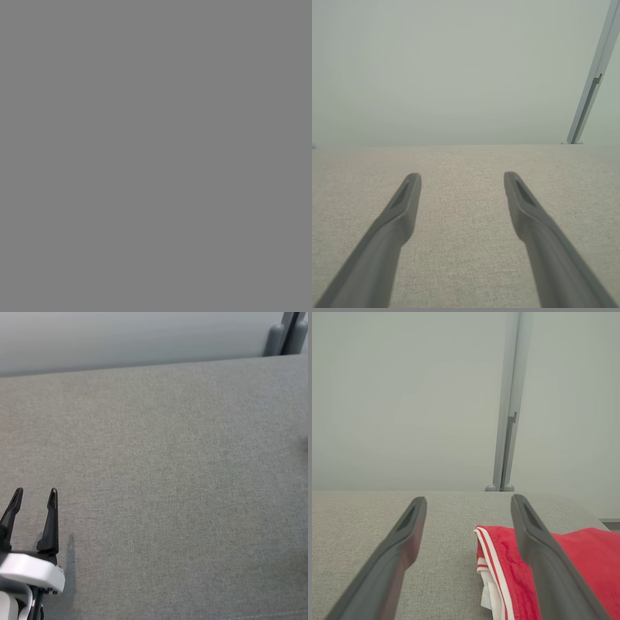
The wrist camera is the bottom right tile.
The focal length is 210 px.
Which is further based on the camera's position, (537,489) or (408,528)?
(537,489)

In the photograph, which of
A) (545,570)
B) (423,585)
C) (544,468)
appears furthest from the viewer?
(544,468)

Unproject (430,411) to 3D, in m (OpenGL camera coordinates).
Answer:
(-0.108, 0.167, -0.642)

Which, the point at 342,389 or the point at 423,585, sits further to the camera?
the point at 342,389

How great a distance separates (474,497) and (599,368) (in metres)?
0.547

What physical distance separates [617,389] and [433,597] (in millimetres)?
751

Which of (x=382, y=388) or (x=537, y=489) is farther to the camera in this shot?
(x=537, y=489)

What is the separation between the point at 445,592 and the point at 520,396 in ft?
1.876

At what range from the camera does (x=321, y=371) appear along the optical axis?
559 millimetres

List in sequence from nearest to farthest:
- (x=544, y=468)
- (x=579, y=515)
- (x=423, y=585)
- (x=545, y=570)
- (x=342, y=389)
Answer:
(x=545, y=570), (x=423, y=585), (x=579, y=515), (x=342, y=389), (x=544, y=468)

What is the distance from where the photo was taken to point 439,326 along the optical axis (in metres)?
0.548

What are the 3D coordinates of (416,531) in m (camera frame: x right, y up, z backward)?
(-0.020, -0.027, -0.086)

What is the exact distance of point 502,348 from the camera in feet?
1.921

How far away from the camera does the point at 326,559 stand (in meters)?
0.267

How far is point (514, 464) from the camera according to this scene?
2.403 feet

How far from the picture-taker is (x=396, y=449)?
0.682 m

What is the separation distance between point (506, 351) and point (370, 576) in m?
0.654

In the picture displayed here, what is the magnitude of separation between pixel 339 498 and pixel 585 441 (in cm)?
73.4

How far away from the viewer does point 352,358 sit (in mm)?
557

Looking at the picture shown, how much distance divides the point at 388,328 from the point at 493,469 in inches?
20.39

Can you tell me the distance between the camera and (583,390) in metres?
0.637

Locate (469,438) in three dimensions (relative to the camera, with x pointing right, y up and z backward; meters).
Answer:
(0.013, 0.091, -0.684)

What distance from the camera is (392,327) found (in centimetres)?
53.8
